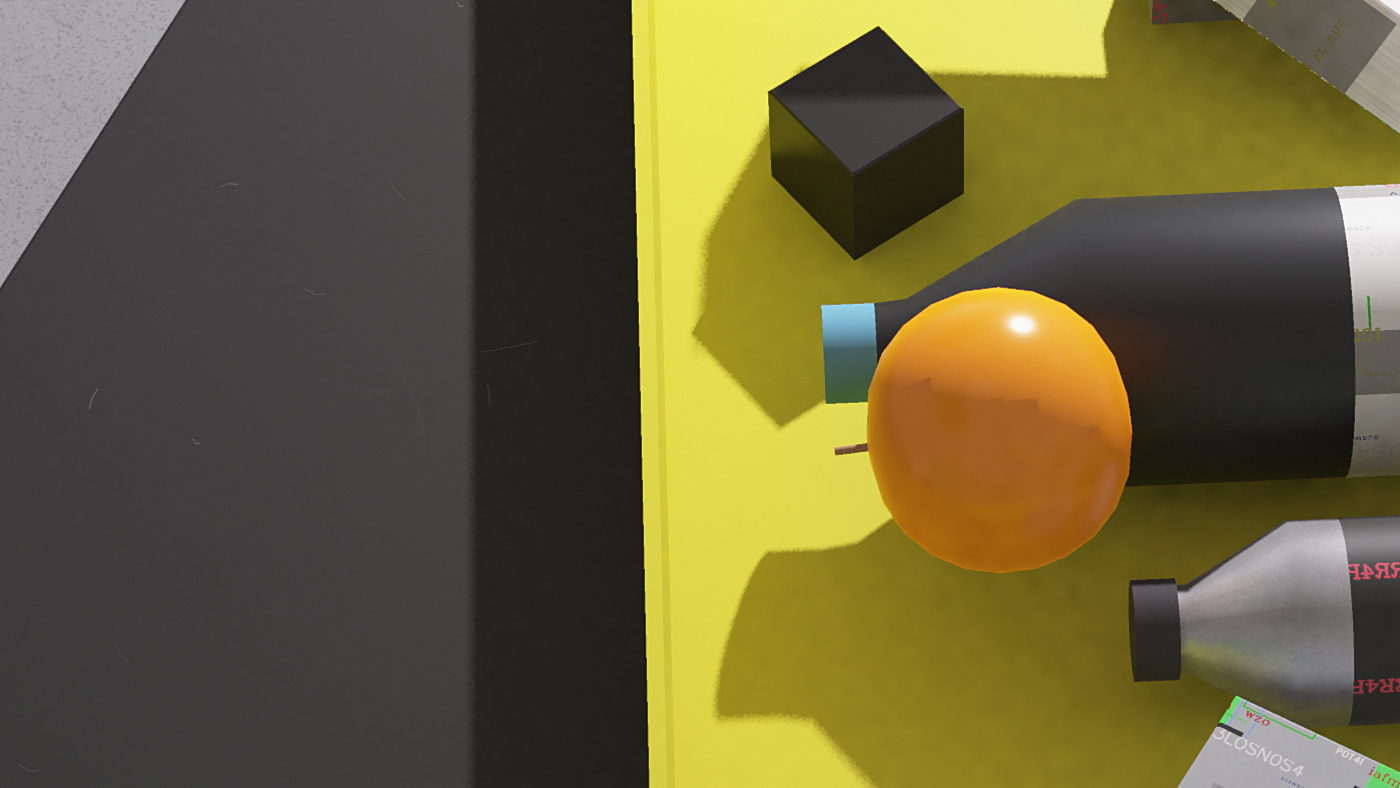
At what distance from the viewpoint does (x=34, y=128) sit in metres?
2.471

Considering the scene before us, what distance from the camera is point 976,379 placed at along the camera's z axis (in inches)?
56.81

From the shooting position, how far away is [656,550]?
4.848 feet

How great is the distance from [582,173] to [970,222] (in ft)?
0.419

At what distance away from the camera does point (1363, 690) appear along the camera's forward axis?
4.852ft

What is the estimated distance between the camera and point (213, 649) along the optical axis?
1.554 m

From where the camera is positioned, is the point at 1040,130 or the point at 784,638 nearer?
the point at 784,638

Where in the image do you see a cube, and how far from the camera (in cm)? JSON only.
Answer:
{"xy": [866, 142], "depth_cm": 160.0}

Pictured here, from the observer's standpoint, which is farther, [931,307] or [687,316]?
[687,316]

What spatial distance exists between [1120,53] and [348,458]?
0.292 metres

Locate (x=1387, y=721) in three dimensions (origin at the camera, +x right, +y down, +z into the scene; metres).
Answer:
(0.201, 0.096, 1.494)

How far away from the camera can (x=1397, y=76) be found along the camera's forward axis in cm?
161.5

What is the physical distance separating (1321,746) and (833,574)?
0.619 feet

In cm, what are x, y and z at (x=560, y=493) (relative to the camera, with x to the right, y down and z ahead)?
(-4.3, 3.1, 158.3)

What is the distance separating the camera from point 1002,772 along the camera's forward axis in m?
1.513

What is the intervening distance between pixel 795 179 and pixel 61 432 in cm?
24.6

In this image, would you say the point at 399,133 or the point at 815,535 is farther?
the point at 399,133

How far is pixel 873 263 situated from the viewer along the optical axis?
1.627m
